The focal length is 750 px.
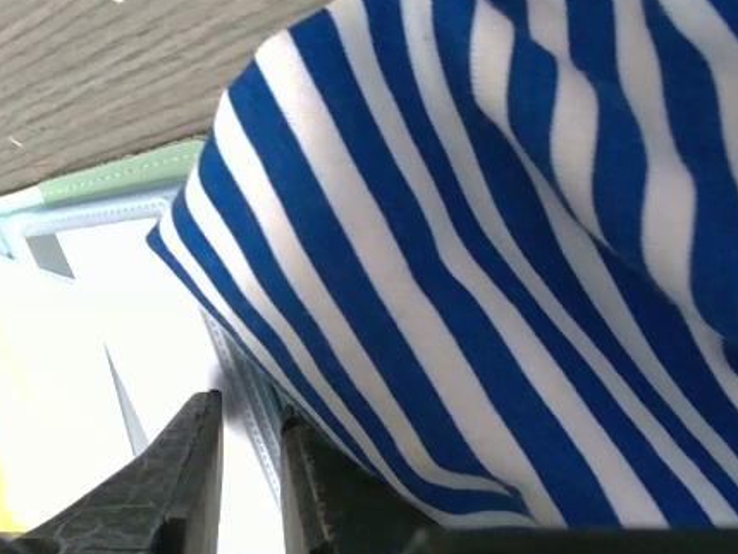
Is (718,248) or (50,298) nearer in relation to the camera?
(718,248)

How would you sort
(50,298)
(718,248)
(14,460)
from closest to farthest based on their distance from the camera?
(718,248) → (50,298) → (14,460)

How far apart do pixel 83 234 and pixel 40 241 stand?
15mm

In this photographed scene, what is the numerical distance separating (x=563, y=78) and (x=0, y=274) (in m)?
0.135

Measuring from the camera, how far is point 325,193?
0.277ft

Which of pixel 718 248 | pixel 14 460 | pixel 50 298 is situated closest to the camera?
pixel 718 248

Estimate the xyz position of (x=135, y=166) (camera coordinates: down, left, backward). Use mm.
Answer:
(-22, 46, -144)

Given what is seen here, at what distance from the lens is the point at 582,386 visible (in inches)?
3.38

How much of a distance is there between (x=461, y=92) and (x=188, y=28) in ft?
0.188

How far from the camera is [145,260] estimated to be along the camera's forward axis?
140 mm

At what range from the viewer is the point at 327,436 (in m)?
0.110

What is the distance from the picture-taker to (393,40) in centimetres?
8.8

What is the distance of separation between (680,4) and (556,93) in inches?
0.54

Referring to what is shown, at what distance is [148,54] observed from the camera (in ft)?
0.427

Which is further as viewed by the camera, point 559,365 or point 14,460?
point 14,460

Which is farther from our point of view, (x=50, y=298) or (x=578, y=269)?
(x=50, y=298)

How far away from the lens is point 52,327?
16.4 cm

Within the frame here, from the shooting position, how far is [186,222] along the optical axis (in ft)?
0.304

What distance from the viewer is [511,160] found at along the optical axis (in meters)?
0.090

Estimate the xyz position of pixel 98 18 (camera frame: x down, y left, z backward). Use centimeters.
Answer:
(-4.7, 4.9, -13.2)

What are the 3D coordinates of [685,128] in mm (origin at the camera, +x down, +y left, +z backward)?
(-14, -31, -79)

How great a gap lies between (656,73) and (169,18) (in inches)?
3.13

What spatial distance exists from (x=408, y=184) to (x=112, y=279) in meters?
0.084
